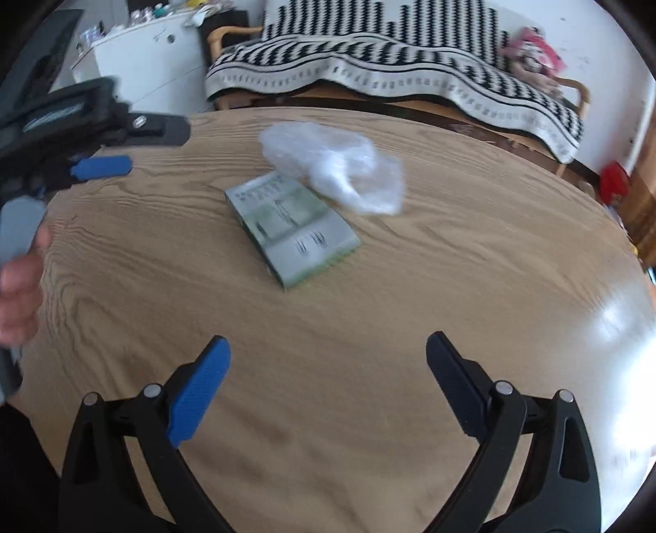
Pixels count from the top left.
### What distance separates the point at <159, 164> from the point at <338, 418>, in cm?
35.7 centimetres

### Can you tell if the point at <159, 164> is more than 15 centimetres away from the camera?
Yes

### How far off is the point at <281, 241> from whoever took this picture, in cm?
16.2 centimetres

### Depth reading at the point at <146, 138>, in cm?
9.3 centimetres

